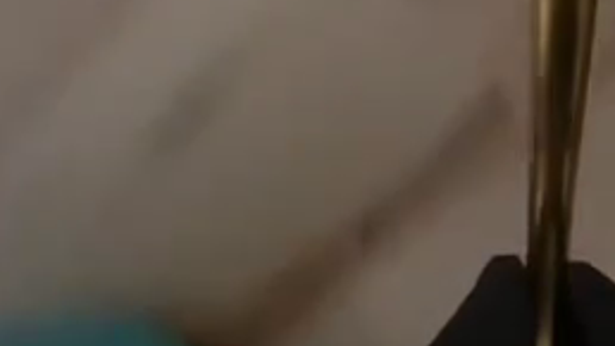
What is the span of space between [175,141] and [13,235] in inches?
1.68

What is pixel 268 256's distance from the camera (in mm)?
158

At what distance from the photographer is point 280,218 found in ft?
0.51

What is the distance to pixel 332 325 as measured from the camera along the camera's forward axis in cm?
15.5

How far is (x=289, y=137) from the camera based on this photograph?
152mm

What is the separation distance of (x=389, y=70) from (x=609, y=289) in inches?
2.65

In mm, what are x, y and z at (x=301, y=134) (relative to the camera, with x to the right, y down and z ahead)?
(-1, -7, 151)

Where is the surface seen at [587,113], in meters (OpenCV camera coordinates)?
(0.050, -0.011, 0.131)

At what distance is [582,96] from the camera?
0.432 ft

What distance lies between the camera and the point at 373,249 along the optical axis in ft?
0.49

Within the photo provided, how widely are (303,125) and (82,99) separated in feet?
0.15

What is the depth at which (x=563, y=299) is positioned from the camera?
87 mm

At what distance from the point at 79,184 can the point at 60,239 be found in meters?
0.01

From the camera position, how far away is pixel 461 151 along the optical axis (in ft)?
0.46

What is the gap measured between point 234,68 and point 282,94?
0.41 inches

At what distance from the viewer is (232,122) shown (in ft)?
0.51

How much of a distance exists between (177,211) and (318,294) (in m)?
0.03

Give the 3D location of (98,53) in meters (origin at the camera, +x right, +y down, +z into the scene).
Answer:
(-0.039, -0.023, 0.162)
